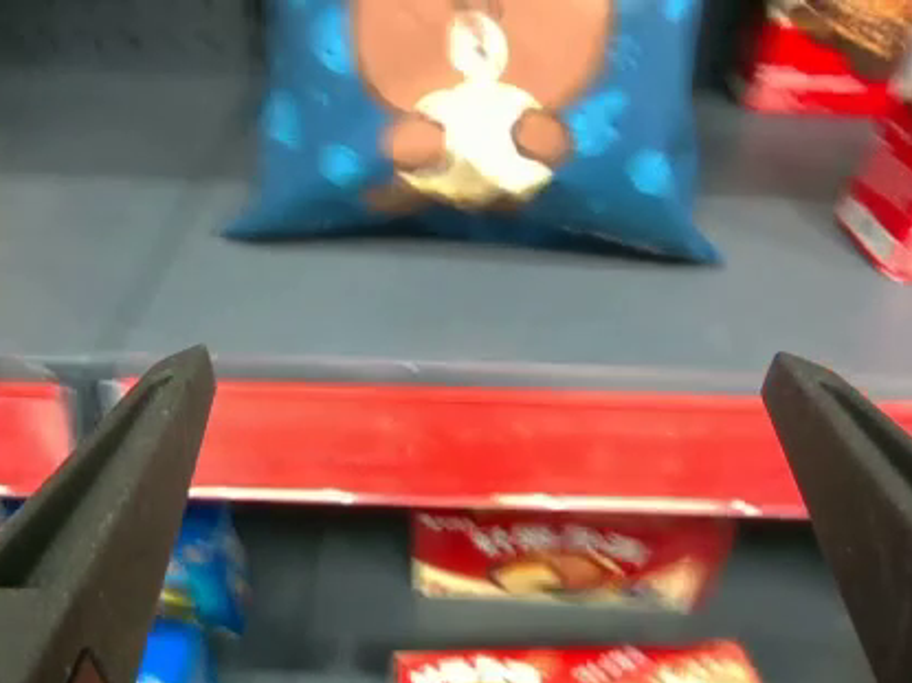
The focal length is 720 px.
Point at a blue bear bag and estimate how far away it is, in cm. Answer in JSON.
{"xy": [477, 119], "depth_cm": 27.6}
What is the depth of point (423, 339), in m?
0.26
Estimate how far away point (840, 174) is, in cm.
38.3
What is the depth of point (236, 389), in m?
0.24
